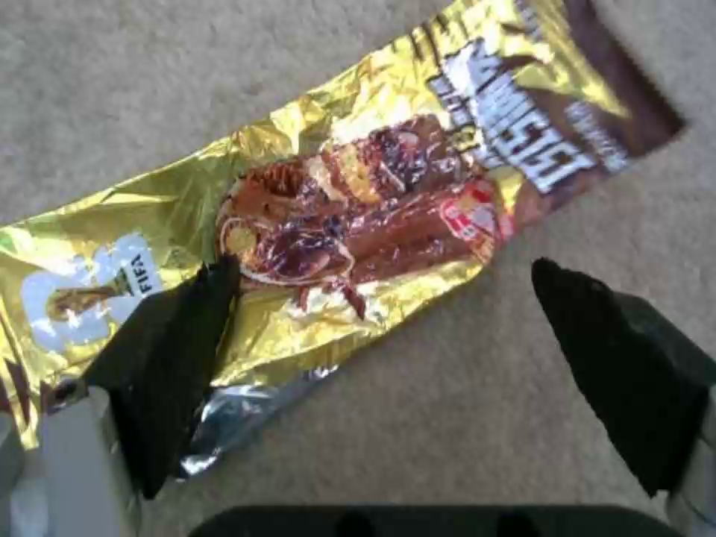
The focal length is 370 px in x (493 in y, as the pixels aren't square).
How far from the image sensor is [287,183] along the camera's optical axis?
11.5 cm

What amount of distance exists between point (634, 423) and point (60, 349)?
133 mm

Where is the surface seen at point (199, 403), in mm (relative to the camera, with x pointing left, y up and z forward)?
(40, -25, 92)

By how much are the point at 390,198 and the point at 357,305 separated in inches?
1.21

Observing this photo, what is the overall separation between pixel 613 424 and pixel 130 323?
0.378ft

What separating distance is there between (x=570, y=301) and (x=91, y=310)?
4.99 inches

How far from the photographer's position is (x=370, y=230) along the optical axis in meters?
0.117

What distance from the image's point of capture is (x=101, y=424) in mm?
62

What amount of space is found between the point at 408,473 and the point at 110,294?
0.293ft

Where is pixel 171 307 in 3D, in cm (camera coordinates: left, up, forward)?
(4.4, -0.6, 8.4)

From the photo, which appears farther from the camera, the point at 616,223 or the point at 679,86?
the point at 679,86

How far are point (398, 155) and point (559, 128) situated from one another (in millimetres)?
60

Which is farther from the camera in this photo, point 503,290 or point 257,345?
point 503,290

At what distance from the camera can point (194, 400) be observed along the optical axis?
0.089m

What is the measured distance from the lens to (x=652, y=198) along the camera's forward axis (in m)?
0.159

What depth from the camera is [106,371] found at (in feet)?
0.231

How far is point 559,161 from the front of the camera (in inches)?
5.15

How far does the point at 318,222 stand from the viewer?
0.377 ft

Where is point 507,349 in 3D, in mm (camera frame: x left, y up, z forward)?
(-51, -20, 126)

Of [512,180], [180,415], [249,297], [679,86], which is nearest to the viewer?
[180,415]

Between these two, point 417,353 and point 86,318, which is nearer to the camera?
point 86,318

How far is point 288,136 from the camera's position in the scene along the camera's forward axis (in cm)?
11.9

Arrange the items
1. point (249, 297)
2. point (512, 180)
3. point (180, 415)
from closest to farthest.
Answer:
point (180, 415)
point (249, 297)
point (512, 180)
